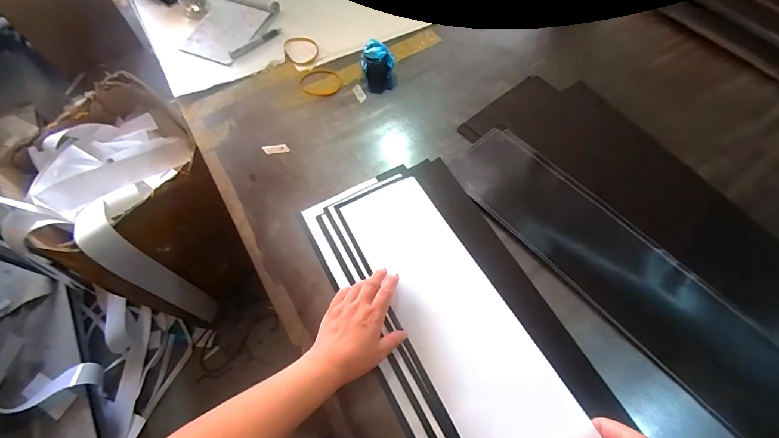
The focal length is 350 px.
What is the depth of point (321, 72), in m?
0.755
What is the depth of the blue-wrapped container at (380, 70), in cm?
72.1
